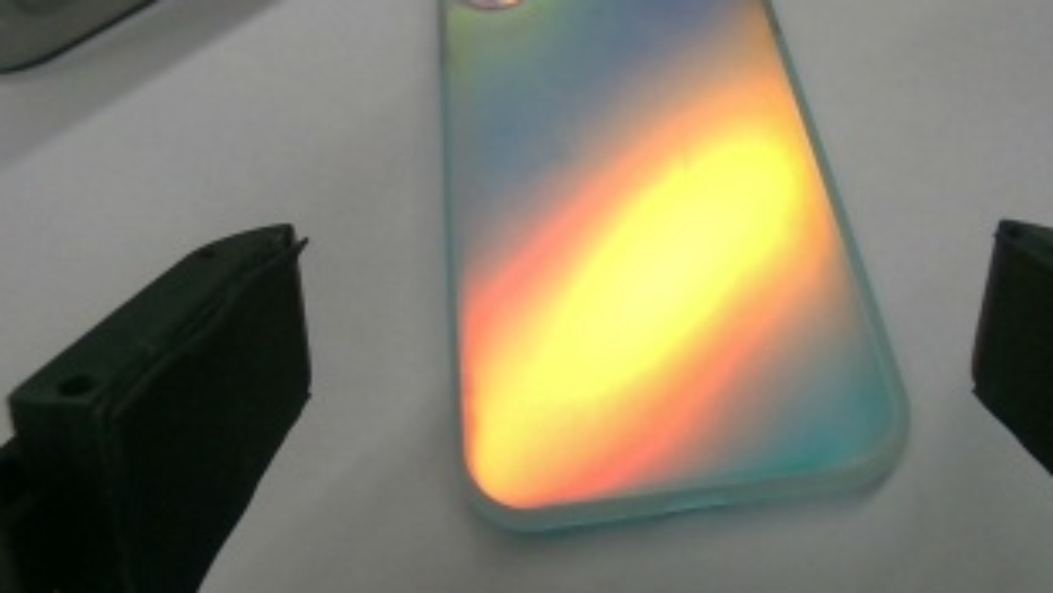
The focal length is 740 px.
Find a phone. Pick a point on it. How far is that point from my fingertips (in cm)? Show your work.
Where the fingertips would meet: at (622, 258), depth ≈ 11.4 cm
Phone: at (682, 384), depth ≈ 13.2 cm
Forward = object depth - fingertip depth = 13.2 - 11.4 = 1.8 cm
Right of the fingertips ≈ 1.2 cm
Down from the fingertips ≈ 2.4 cm
Distance = √(forward² + right² + down²) = √(1.8² + 1.2² + 2.4²) = 3.2 cm
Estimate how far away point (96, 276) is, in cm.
14.8
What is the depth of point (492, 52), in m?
0.175
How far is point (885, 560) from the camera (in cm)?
11.8
